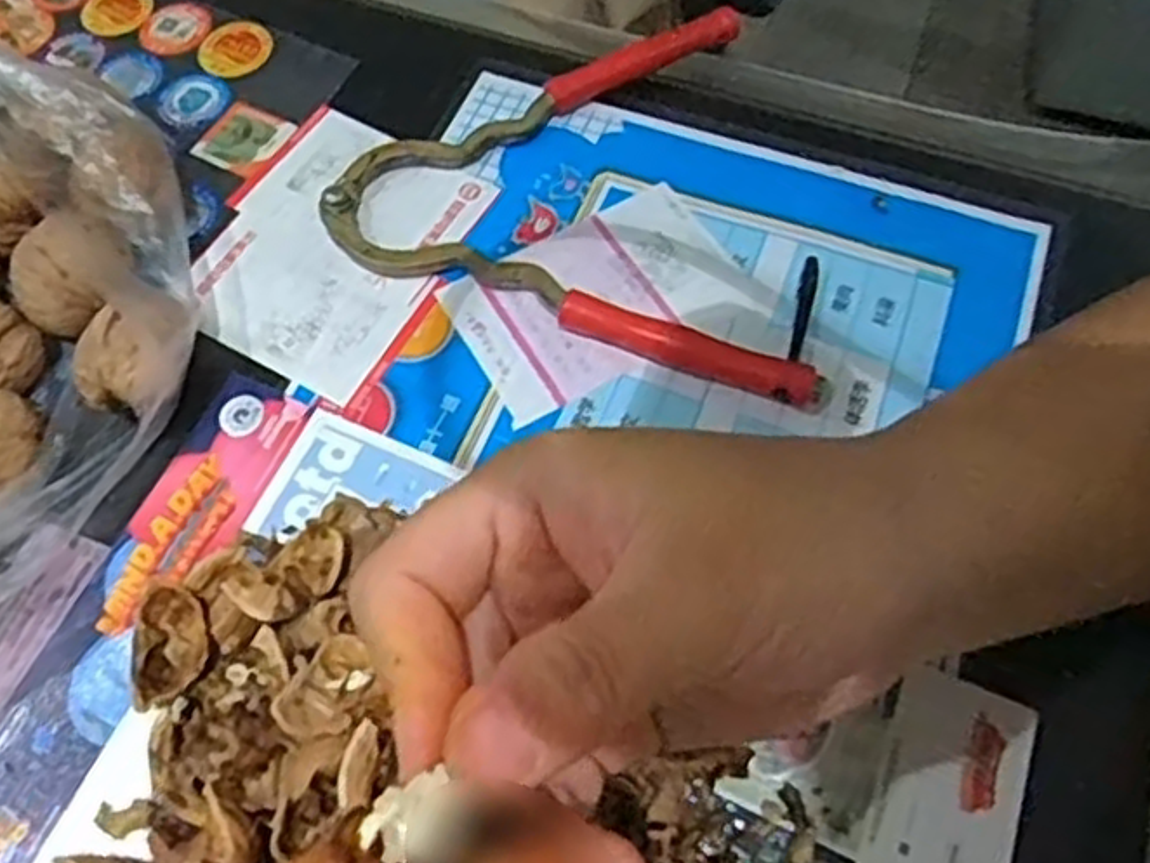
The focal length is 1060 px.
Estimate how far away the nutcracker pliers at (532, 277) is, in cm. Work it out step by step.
Edge pixels: (324, 191), (820, 402)
True size across the view ≈ 19.4 cm
Size in pixels = √((820 − 324)² + (402 − 191)²) = 539 px
Distance from the camera = focal length × true size ÷ size in pixels = 1060 × 19.4 ÷ 539 = 38.2 cm
